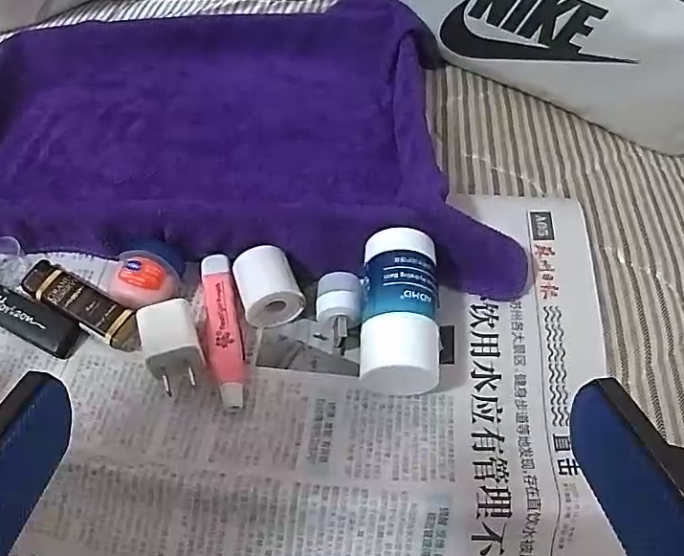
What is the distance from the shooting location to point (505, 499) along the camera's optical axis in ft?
0.782

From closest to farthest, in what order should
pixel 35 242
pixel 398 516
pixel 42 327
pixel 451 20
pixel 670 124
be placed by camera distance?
pixel 398 516
pixel 42 327
pixel 35 242
pixel 670 124
pixel 451 20

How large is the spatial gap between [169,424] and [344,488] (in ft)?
0.282

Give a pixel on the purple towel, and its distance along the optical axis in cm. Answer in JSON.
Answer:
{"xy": [196, 124], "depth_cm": 38.6}

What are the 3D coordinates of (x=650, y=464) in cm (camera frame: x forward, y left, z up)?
(8.2, -4.9, -3.1)

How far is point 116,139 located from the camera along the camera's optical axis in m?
0.378

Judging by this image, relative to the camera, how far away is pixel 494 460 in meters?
0.251

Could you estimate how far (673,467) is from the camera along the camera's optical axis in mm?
79

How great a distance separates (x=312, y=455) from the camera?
255 mm

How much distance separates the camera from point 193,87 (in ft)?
1.357

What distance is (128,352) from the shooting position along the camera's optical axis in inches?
11.31

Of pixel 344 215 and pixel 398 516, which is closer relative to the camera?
pixel 398 516

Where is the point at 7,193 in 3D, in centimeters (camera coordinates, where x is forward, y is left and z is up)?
(34.6, 22.4, 5.1)

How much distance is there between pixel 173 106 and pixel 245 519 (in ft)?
0.954

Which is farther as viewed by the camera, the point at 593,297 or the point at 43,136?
the point at 43,136

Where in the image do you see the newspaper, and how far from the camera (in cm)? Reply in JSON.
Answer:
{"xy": [311, 517], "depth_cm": 23.6}

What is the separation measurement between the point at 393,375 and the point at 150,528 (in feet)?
0.417

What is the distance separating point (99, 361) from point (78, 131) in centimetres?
19.0

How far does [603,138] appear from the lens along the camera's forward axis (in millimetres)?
389
